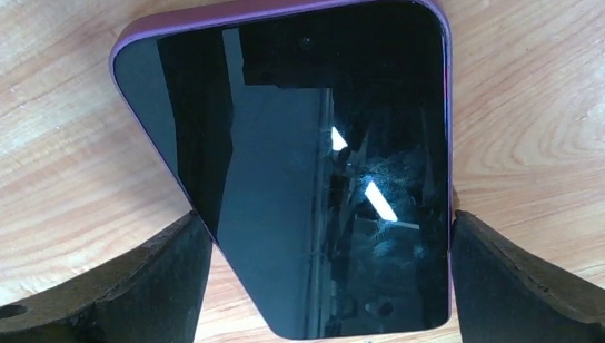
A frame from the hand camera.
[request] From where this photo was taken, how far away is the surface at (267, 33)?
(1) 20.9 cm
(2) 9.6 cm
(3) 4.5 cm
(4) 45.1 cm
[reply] (2)
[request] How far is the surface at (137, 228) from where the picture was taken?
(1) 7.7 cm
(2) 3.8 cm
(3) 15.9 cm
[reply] (3)
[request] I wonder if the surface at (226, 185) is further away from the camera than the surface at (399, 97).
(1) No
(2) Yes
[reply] (2)
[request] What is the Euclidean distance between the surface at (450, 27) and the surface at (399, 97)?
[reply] 1.9 cm.
